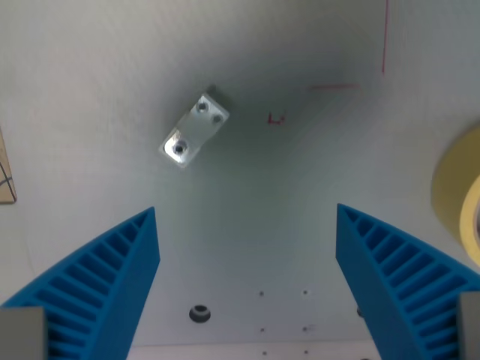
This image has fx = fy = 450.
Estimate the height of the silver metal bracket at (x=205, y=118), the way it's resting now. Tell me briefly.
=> It's 2.8 cm tall.
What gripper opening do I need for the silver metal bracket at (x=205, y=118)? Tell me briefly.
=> Maybe 2.2 cm.
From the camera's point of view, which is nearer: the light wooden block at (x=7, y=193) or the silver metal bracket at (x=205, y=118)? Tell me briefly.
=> The silver metal bracket, it seems.
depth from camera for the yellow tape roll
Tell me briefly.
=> Approximately 30.3 cm.
